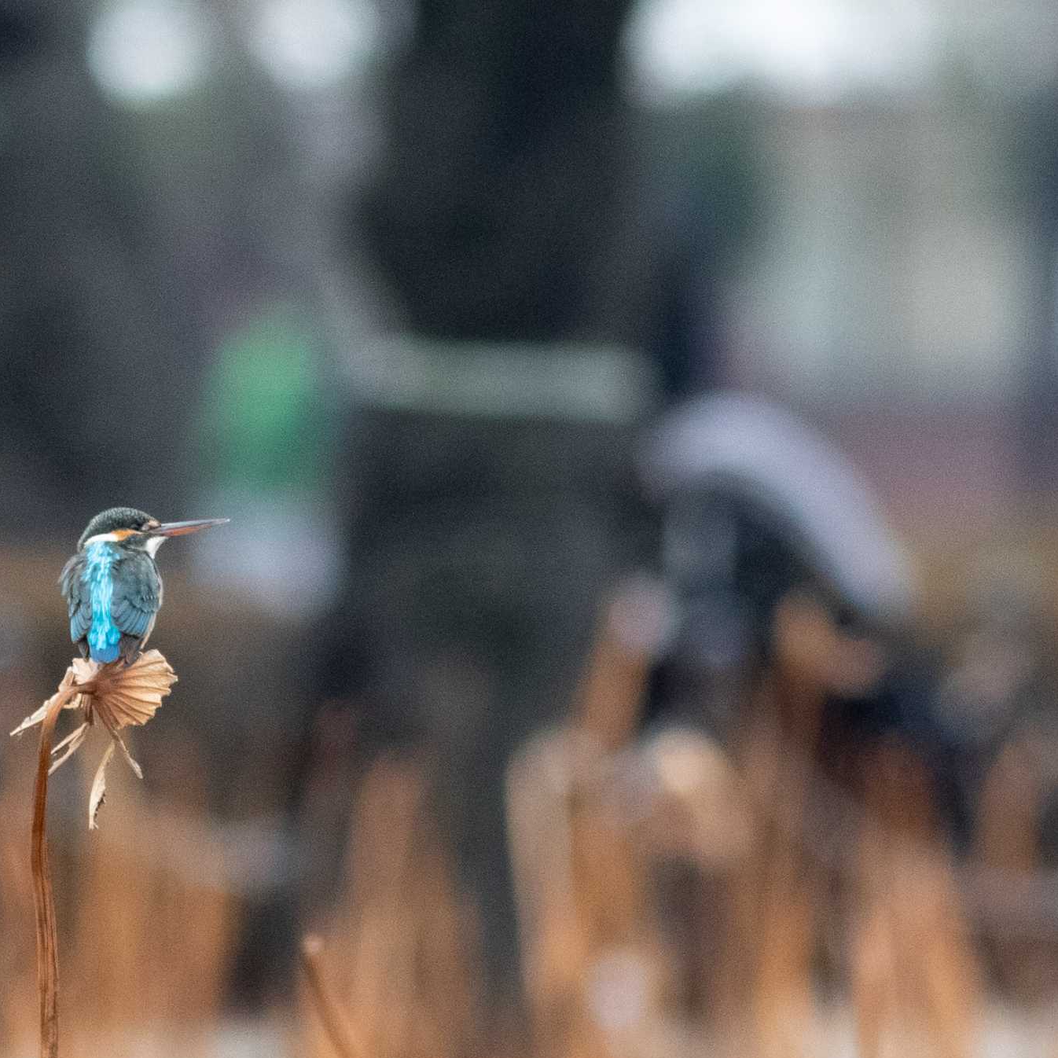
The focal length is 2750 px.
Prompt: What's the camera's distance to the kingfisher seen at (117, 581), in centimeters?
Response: Around 150.5 centimeters.

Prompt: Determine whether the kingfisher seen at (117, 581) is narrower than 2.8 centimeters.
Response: No

